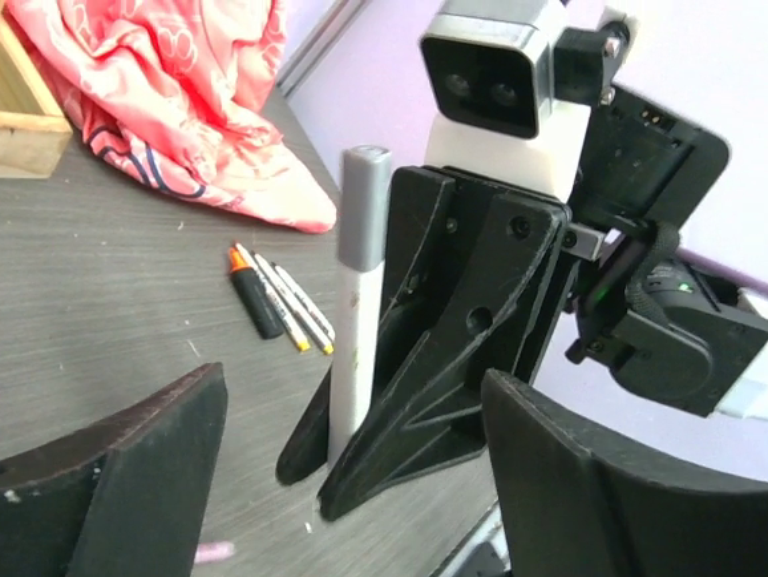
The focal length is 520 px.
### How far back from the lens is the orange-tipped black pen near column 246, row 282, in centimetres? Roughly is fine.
50

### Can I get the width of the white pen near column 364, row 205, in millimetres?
12

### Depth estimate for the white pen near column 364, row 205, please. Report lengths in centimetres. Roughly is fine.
13

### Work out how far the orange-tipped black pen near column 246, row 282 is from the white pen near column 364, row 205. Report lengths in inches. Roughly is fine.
15

